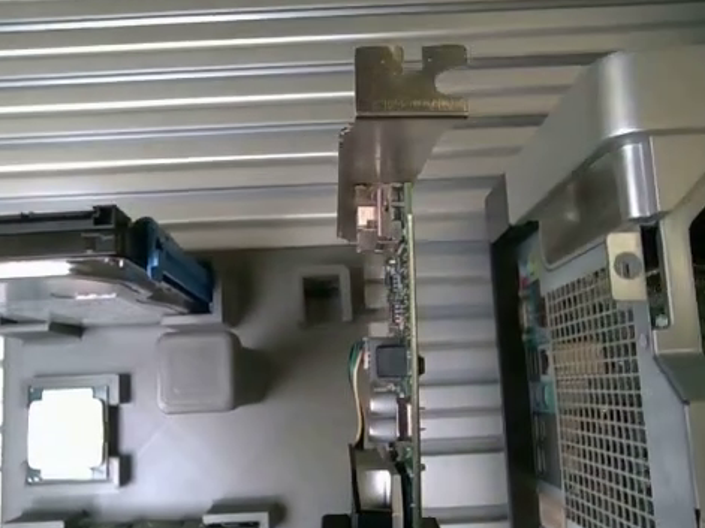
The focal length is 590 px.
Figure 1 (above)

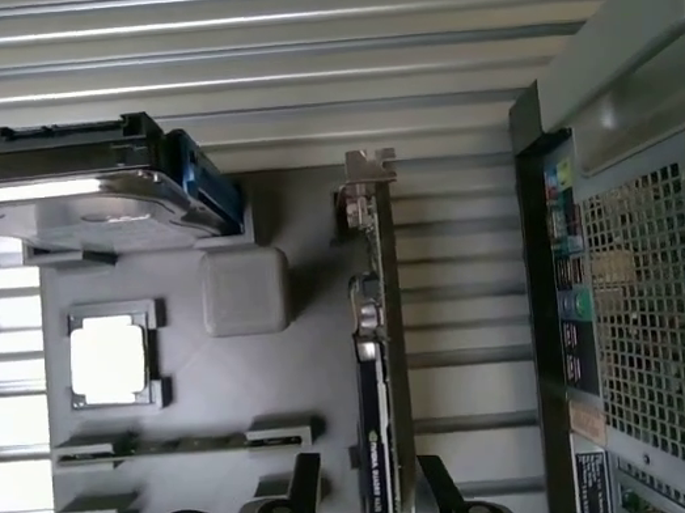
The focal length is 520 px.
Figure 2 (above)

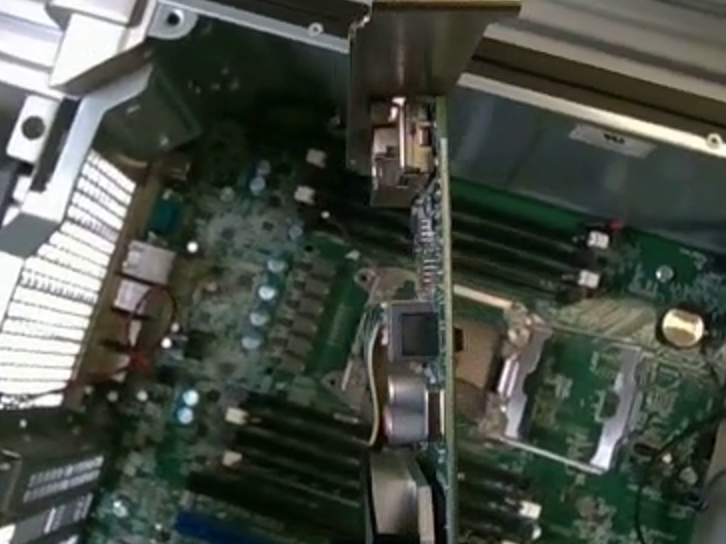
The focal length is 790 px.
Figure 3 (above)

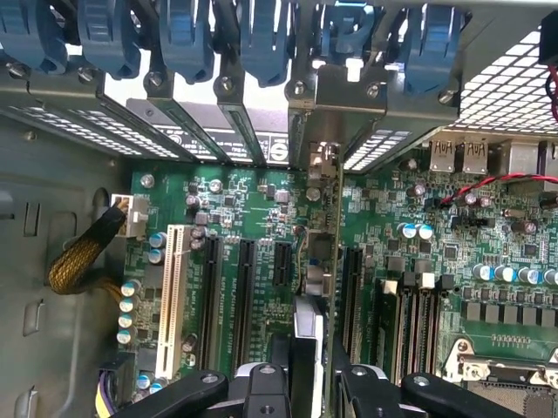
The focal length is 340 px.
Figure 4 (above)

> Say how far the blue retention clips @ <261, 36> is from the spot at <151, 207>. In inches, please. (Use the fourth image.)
5.9 in
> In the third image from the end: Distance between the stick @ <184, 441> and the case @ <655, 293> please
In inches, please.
9.9 in
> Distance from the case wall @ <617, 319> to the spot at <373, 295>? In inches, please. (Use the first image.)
6.3 in
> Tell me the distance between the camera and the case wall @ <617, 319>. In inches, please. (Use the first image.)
8.9 in
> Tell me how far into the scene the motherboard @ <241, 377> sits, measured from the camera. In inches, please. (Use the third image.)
15.9 in
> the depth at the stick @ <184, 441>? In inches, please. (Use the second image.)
11.6 in
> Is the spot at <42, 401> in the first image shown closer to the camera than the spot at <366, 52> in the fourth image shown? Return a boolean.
false
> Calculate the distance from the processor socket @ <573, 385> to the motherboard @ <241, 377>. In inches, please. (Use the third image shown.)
6.6 in
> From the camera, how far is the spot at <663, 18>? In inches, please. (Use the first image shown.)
15.8 in
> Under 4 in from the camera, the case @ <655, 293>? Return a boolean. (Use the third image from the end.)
false
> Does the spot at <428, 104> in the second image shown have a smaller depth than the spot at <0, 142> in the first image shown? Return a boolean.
true
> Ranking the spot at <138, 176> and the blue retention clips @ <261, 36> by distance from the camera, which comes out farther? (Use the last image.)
the spot at <138, 176>
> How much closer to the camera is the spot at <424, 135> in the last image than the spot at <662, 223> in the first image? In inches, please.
3.7 in
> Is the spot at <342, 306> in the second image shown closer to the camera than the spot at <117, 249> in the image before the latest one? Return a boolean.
true
